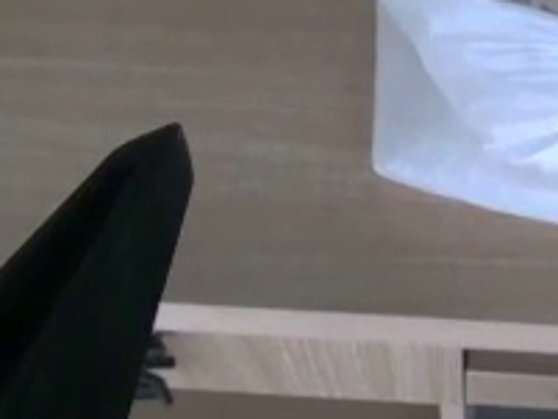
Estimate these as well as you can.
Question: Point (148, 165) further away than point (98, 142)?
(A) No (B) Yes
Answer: A

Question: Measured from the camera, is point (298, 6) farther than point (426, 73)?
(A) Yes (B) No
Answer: A

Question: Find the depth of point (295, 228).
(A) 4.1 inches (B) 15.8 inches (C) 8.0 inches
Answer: B

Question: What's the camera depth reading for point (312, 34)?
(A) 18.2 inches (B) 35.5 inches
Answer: A

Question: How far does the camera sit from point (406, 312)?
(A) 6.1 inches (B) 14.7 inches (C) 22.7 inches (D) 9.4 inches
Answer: B

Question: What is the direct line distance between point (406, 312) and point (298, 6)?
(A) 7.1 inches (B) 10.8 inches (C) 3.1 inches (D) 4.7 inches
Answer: A

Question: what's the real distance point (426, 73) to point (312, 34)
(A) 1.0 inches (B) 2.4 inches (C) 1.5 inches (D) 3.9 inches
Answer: D

